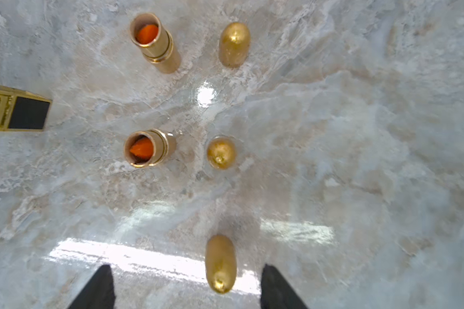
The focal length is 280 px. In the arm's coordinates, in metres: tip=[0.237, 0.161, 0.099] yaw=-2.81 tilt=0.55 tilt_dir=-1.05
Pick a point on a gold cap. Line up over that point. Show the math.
Gold cap: pixel (221, 263)
Where the gripper would land: (208, 212)
Offset right in the picture ~ 0.008 m
Offset up in the picture ~ -0.019 m
Picture right, in the arm's axes = (cos(yaw), sin(yaw)) = (cos(-2.81), sin(-2.81)) = (-0.946, -0.326)
Picture up, in the arm's axes = (-sin(yaw), cos(yaw)) = (0.326, -0.946)
Move = offset right * picture right + offset up * picture up = 0.008 * (-0.946, -0.326) + (-0.019) * (0.326, -0.946) = (-0.014, 0.015) m
Target = tip + move = (0.237, 0.161) + (-0.014, 0.015) = (0.223, 0.176) m
Length of the move = sqrt((-0.014)**2 + 0.015**2) = 0.021 m
Already lined up (within 0.02 m)? 0.021 >= 0.02, so no
